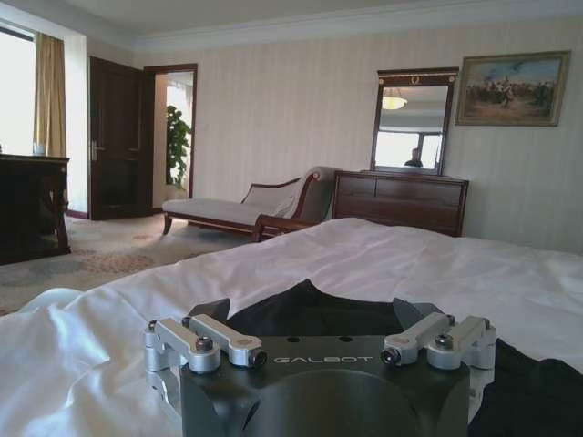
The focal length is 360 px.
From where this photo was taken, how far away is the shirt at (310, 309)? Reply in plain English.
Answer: Relative to the camera, the shirt at (310, 309) sits at a depth of 1.8 ft.
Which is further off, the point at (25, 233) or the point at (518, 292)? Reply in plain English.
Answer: Comparing the point at (25, 233) with the point at (518, 292), the object at greater depth is the point at (25, 233).
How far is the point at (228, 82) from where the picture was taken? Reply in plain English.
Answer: The estimated depth of the point at (228, 82) from the camera is 13.6 ft.
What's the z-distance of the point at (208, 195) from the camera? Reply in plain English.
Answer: Along the camera's viewing axis, the point at (208, 195) is 14.5 ft out.
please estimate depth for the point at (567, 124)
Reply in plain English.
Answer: The picture puts the point at (567, 124) at a depth of 9.4 ft.
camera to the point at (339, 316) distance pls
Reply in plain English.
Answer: Looking through the camera, the point at (339, 316) is about 1.7 ft away.
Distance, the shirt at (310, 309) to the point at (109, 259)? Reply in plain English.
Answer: The estimated distance from the point at (109, 259) to the shirt at (310, 309) is 8.9 ft.
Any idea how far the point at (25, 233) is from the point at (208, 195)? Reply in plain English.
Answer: distance from the point at (25, 233) to the point at (208, 195) is roughly 6.4 ft
